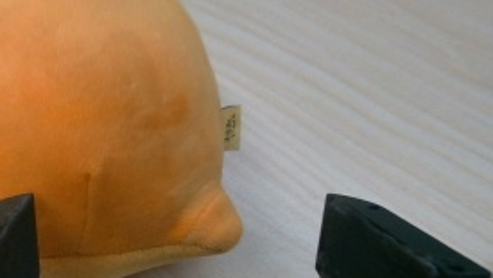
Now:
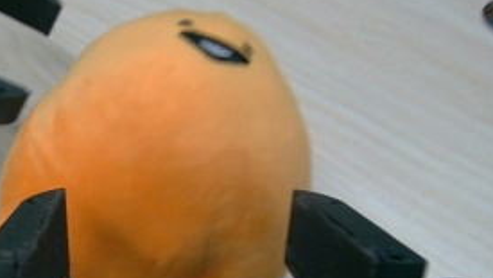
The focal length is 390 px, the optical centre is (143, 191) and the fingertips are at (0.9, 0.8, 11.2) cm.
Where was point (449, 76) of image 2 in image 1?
[430, 29]
